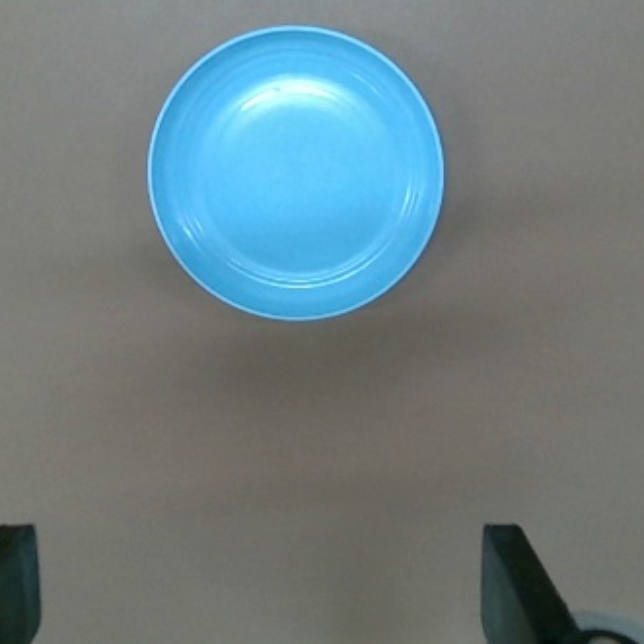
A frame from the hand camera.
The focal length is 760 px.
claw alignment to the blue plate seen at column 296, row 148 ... Right 0.0 in and up 4.1 in.
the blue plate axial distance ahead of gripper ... 14.2 in.
